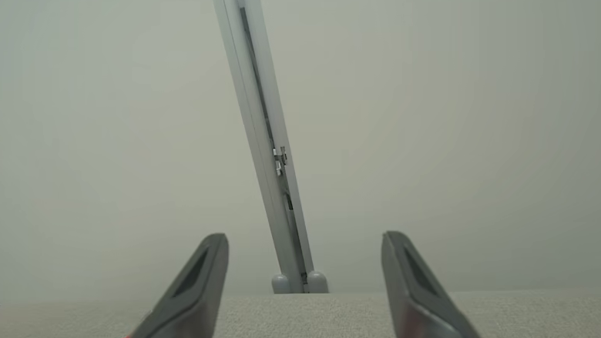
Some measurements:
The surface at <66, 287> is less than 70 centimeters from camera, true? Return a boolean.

false

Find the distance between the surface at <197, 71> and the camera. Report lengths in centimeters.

68.7 centimeters

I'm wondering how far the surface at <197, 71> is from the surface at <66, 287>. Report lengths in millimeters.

672 millimeters

